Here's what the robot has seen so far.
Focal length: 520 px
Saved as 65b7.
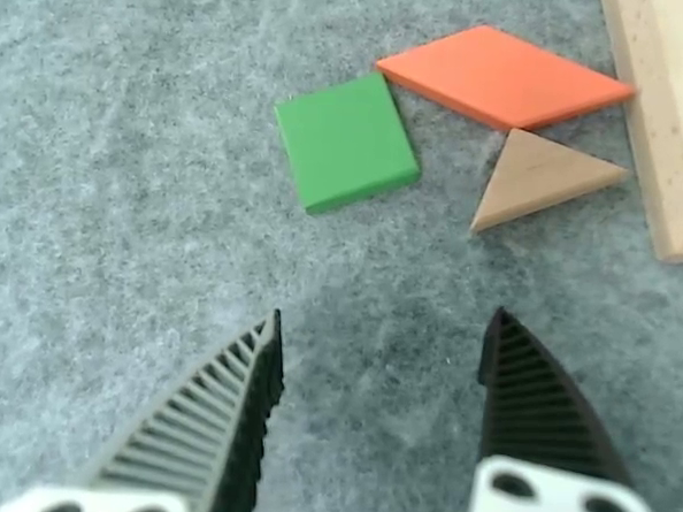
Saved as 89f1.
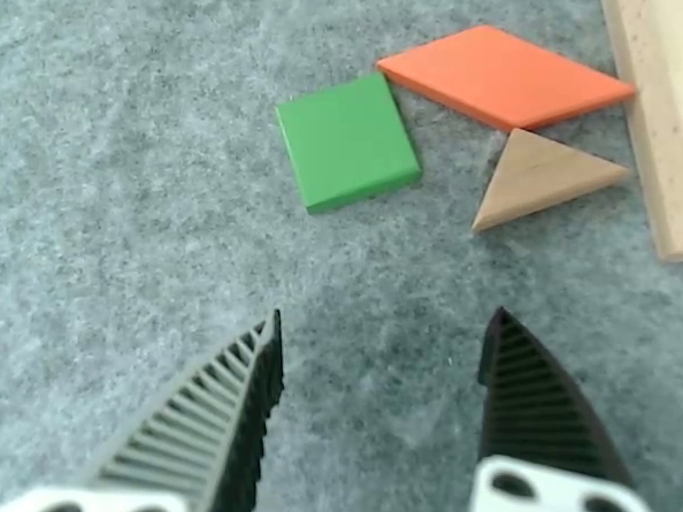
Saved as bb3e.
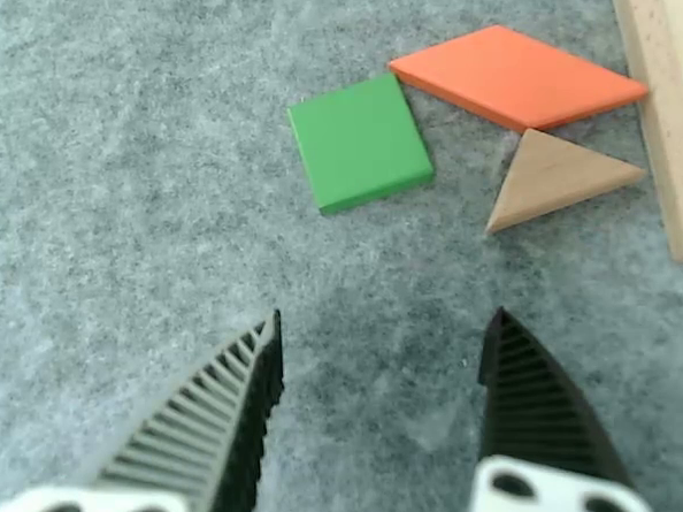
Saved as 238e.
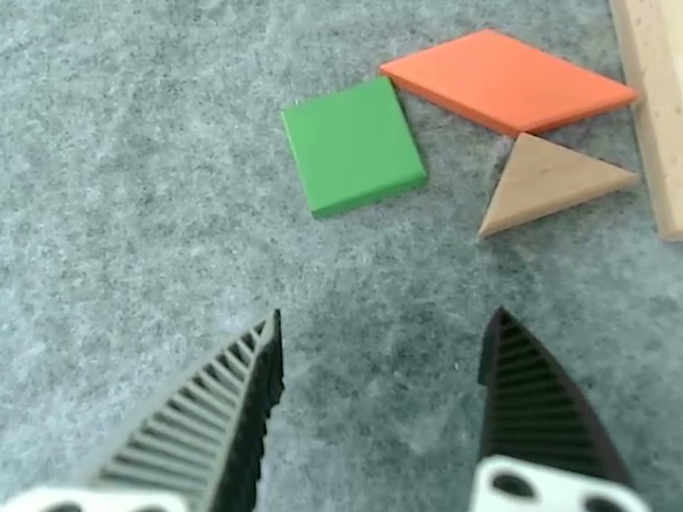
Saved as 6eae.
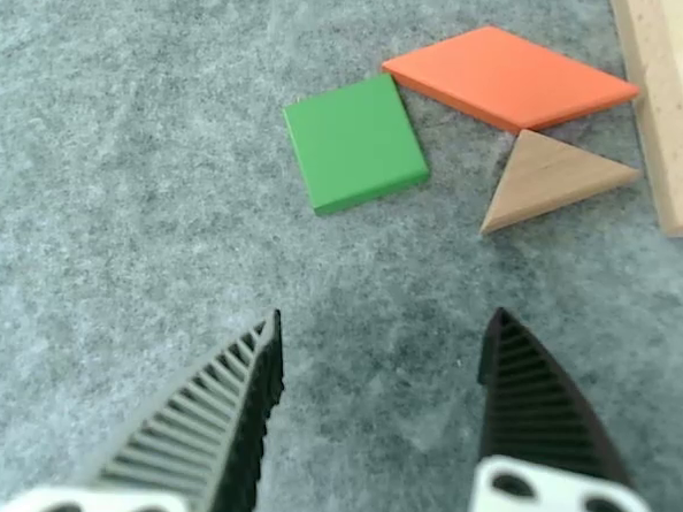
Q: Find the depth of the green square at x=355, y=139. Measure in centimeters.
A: Around 14.3 cm.
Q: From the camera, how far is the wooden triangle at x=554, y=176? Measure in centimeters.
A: Around 13.9 cm.
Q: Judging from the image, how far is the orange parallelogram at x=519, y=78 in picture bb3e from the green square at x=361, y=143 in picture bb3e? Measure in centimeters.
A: Around 4.8 cm.
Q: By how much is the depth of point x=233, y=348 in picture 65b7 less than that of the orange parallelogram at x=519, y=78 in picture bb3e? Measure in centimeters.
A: 3.7 cm.
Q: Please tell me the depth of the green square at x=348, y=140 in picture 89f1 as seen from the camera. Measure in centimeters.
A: Around 14.3 cm.
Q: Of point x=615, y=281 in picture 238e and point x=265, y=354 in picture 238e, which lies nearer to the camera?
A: Point x=265, y=354 in picture 238e.
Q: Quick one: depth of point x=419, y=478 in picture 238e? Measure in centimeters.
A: Around 13.0 cm.
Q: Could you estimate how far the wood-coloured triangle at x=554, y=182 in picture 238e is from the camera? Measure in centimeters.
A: Around 13.9 cm.
